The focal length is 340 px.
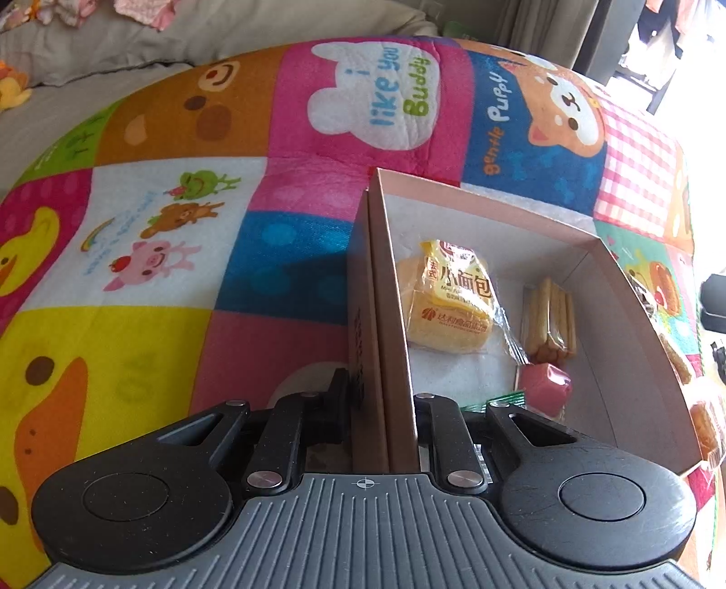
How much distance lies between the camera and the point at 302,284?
0.199 metres

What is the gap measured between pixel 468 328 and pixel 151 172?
310mm

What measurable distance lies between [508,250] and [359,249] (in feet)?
0.393

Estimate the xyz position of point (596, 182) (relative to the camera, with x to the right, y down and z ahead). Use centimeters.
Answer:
(29.3, -15.0, 34.1)

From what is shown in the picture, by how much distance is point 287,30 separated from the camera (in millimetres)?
645

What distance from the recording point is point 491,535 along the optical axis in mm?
44

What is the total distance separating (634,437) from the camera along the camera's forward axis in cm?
14.7

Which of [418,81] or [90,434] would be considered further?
[418,81]

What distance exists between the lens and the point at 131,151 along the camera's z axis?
25.3 cm

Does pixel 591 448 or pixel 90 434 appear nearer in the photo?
pixel 591 448

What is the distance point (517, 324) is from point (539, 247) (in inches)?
2.40

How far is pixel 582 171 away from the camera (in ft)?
1.093

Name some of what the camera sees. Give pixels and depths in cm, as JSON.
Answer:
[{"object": "colourful play mat", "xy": [150, 271], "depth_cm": 18.8}, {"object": "pink box", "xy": [603, 290], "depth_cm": 21.3}]

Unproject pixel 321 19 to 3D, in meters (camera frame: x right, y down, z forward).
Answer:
(-0.116, -0.718, 0.639)

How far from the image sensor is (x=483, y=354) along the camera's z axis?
0.658 ft

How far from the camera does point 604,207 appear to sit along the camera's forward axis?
357 mm

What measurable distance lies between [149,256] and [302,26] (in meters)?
0.804

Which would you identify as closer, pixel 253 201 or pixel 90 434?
pixel 90 434
